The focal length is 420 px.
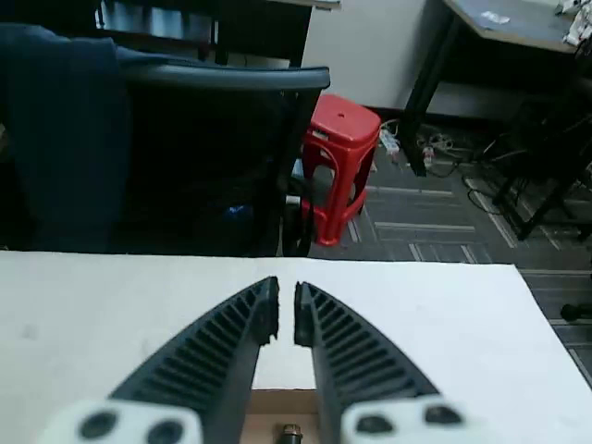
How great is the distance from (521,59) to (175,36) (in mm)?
1658

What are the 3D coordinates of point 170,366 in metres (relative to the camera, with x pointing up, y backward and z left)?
(-0.032, -0.092, 0.030)

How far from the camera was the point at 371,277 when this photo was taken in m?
0.540

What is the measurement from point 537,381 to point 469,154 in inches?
76.99

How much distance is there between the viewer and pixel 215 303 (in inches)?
18.52

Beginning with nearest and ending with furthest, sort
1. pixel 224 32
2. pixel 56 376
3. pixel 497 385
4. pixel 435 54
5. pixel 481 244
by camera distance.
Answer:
1. pixel 56 376
2. pixel 497 385
3. pixel 224 32
4. pixel 481 244
5. pixel 435 54

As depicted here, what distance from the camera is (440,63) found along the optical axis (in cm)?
196.1

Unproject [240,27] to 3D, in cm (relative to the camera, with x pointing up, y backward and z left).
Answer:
(58.1, -124.8, 19.3)

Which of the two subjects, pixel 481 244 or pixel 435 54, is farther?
pixel 435 54

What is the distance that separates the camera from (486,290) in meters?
0.562

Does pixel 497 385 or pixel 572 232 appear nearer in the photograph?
pixel 497 385

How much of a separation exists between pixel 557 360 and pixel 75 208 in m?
0.600

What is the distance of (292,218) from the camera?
84.7 cm

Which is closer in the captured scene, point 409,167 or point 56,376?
point 56,376

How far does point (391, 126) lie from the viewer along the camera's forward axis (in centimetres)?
232.0

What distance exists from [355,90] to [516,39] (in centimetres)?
75.2

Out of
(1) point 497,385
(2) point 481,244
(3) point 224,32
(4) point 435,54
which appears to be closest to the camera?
(1) point 497,385

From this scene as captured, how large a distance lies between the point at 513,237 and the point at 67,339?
1.802 m

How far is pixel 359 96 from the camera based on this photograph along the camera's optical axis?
2.155 meters

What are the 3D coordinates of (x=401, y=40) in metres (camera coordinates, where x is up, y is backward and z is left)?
(0.860, -1.978, -0.459)

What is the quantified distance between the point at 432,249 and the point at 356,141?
596mm

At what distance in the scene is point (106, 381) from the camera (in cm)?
39.1

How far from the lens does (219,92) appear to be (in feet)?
1.636
